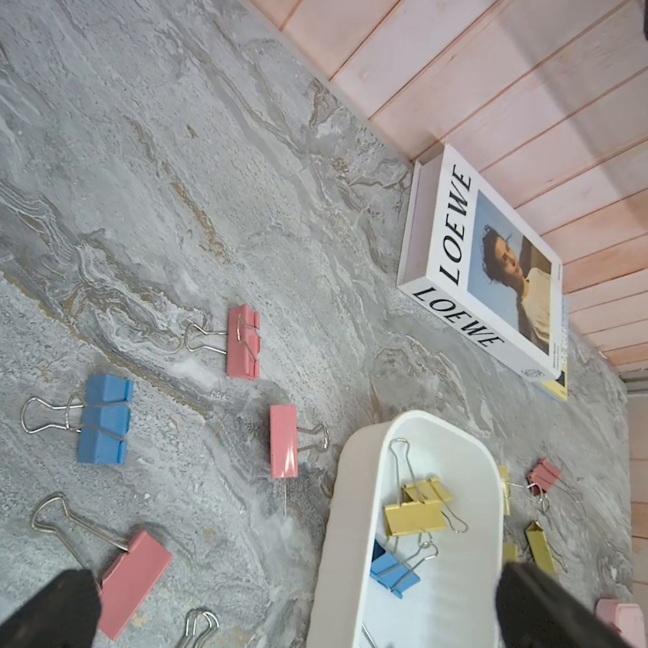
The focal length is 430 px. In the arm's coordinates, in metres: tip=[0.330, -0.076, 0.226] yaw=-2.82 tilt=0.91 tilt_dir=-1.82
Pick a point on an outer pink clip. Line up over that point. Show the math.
Outer pink clip: pixel (284, 416)
Going straight down, the gripper lands at: (100, 504)
Offset right in the image: about 0.117 m
Offset up in the image: about 0.055 m
Image right, in the arm's axes = (cos(yaw), sin(yaw)) = (cos(-2.82), sin(-2.82)) = (-0.949, -0.316)
Image up, in the arm's axes = (-sin(yaw), cos(yaw)) = (0.316, -0.949)
Move = offset right * image right + offset up * image up = 0.117 * (-0.949, -0.316) + 0.055 * (0.316, -0.949) = (-0.094, -0.089) m
Goal = tip + move = (0.330, -0.076) + (-0.094, -0.089) = (0.236, -0.165) m
Length of the move = sqrt((-0.094)^2 + (-0.089)^2) = 0.129 m
Lined up before moving (within 0.02 m)? 0.129 >= 0.02, so no
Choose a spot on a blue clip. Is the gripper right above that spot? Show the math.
Blue clip: pixel (111, 391)
Going straight down, the gripper lands at: (100, 504)
Offset right in the image: about -0.004 m
Offset up in the image: about 0.063 m
Image right, in the arm's axes = (cos(yaw), sin(yaw)) = (cos(-2.82), sin(-2.82)) = (-0.949, -0.316)
Image up, in the arm's axes = (-sin(yaw), cos(yaw)) = (0.316, -0.949)
Move = offset right * image right + offset up * image up = -0.004 * (-0.949, -0.316) + 0.063 * (0.316, -0.949) = (0.024, -0.059) m
Goal = tip + move = (0.330, -0.076) + (0.024, -0.059) = (0.354, -0.135) m
Length of the move = sqrt(0.024^2 + (-0.059)^2) = 0.064 m
Lined up (within 0.02 m)? 0.064 >= 0.02, so no
